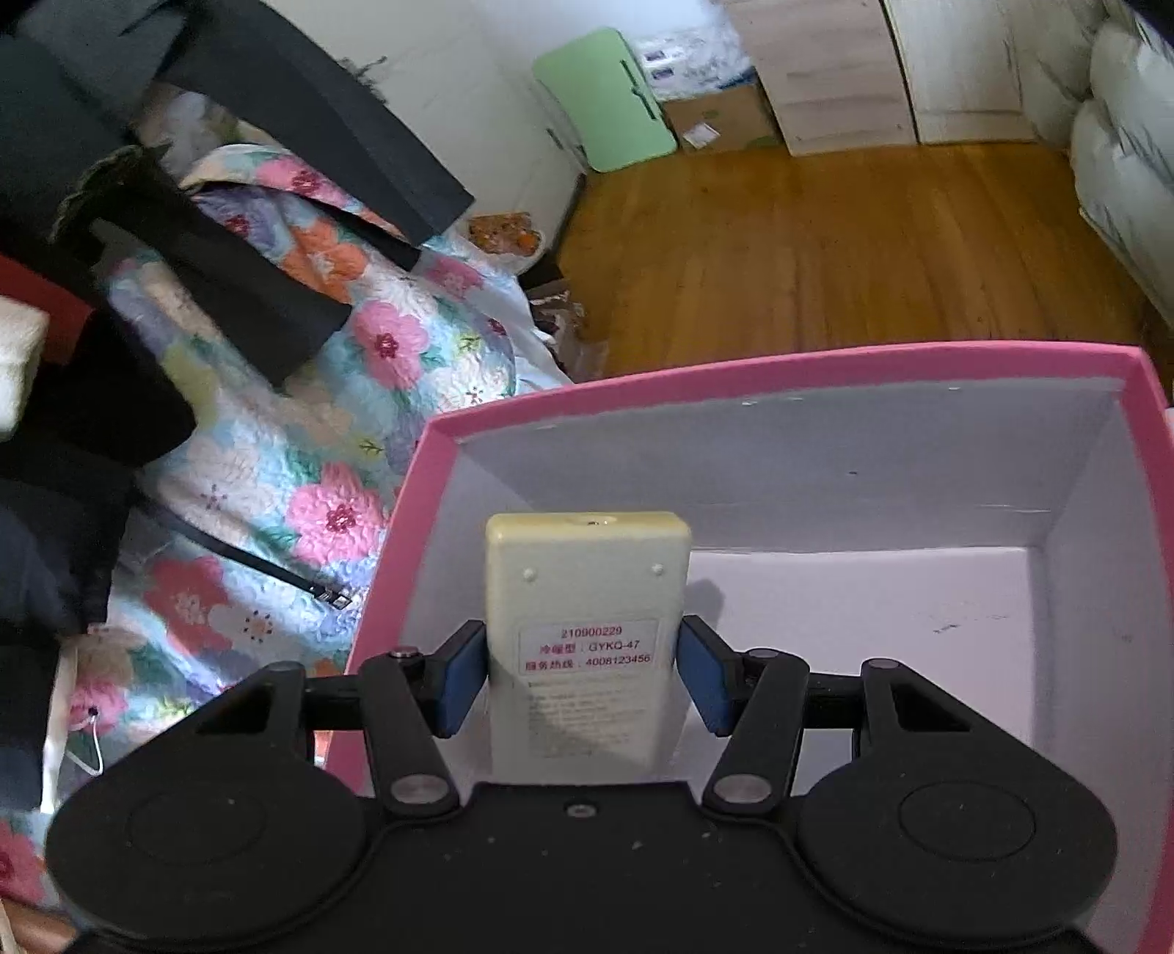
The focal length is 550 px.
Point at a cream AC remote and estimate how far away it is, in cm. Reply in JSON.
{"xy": [585, 594], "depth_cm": 11.9}
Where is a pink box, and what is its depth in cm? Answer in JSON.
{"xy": [963, 511], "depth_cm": 14.0}
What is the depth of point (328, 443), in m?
0.739
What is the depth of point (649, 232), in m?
1.635
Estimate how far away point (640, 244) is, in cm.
162.7
